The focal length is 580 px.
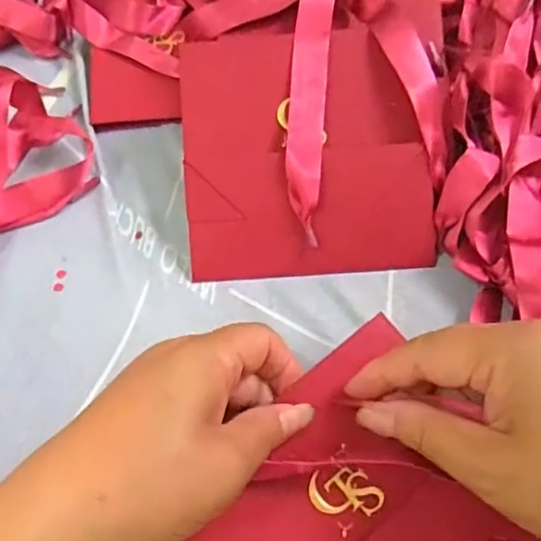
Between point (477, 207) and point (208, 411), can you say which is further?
point (477, 207)

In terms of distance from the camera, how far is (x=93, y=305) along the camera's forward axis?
33.0 cm

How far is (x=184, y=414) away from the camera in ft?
0.672

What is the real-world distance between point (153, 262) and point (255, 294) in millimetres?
65

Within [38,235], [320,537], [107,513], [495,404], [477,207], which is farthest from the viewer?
[38,235]

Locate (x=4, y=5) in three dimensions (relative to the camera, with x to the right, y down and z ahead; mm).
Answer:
(-196, -195, 426)

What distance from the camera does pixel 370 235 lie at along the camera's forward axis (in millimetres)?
333

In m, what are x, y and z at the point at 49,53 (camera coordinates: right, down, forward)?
(-0.166, -0.163, 0.433)

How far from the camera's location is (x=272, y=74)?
1.092 feet

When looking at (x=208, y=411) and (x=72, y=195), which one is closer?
(x=208, y=411)

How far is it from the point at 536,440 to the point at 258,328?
118 millimetres

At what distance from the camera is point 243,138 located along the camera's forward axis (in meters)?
0.330

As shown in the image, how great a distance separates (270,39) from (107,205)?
141mm

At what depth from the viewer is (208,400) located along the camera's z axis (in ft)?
0.705

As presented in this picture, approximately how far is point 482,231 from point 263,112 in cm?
14.0

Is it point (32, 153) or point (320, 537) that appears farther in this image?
point (32, 153)

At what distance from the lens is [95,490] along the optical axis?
0.187m

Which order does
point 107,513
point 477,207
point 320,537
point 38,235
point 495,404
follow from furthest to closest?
point 38,235, point 477,207, point 320,537, point 495,404, point 107,513

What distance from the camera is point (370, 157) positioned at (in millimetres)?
330

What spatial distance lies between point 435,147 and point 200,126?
133 mm

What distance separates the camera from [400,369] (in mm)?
239

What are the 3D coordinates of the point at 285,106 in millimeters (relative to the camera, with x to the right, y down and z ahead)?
(8, -94, 332)

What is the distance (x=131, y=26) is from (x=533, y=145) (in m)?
0.287
